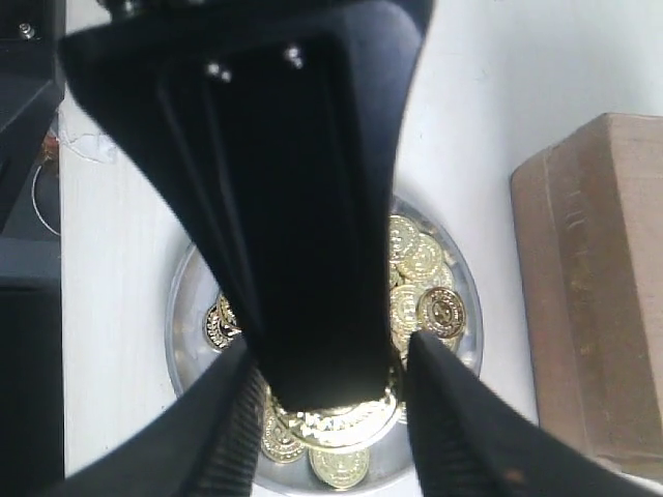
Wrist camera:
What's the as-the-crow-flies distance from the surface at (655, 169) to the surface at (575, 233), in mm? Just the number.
53

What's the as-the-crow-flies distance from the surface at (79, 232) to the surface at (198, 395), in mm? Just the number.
273

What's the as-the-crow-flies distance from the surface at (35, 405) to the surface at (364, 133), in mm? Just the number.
307

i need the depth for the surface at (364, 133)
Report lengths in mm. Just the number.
73

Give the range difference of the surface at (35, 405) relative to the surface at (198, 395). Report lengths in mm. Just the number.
209

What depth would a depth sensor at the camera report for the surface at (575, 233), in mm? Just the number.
300

